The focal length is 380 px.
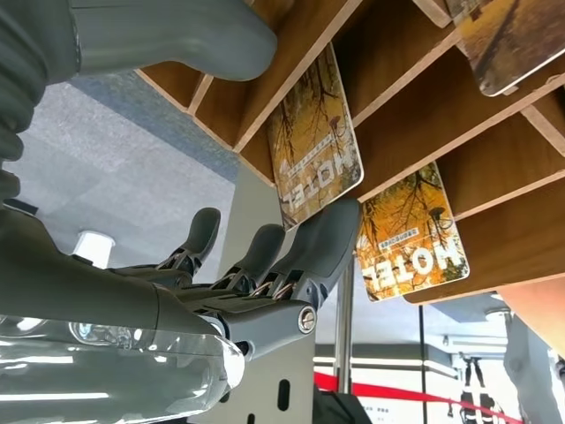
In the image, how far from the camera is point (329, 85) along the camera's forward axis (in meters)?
0.14

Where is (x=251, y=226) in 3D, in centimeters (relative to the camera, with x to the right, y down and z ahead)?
(-6.0, 2.8, 72.3)

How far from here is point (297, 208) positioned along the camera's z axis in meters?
0.16

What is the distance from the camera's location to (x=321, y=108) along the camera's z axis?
0.14 meters

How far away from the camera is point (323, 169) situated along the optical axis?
0.14 m

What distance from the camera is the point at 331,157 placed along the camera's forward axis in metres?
0.14

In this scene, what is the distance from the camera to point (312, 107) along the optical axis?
0.15 m

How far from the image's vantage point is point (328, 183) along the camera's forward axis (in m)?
0.14

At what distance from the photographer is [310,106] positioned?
0.15 meters

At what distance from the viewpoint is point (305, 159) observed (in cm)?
15.3
